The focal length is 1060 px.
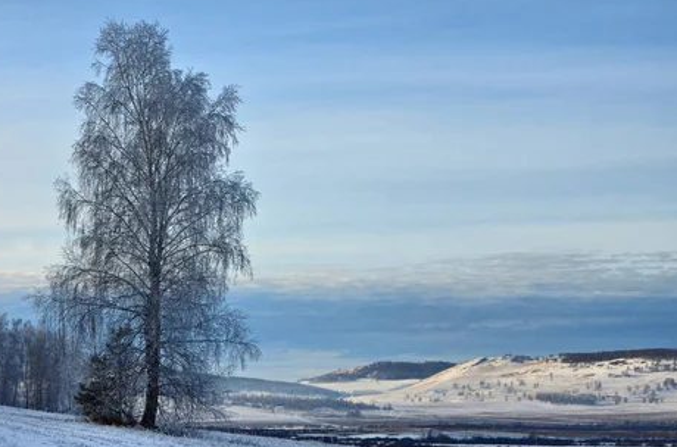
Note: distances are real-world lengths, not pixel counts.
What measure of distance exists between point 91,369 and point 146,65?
40.8 ft

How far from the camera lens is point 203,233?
42.6 m

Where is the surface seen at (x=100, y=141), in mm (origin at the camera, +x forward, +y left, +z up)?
(42683, 9544, 3280)

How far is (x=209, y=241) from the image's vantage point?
42503 mm

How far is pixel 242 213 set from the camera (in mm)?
43184

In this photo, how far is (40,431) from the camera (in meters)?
33.0

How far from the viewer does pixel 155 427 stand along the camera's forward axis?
41.3m

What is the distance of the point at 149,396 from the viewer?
135 ft

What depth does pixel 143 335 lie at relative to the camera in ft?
136

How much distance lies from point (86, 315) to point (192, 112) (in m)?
9.21

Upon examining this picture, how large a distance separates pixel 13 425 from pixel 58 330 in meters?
8.30

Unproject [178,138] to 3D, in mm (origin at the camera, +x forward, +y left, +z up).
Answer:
(43000, 6455, 3420)

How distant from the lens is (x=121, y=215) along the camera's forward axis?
42100 mm

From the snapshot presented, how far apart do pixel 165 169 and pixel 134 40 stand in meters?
5.54

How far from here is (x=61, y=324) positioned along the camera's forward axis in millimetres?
41624

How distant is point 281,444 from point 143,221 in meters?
12.3

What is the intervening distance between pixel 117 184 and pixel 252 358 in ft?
28.7

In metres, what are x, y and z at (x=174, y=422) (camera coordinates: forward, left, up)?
(41.51, 6.42, -7.80)
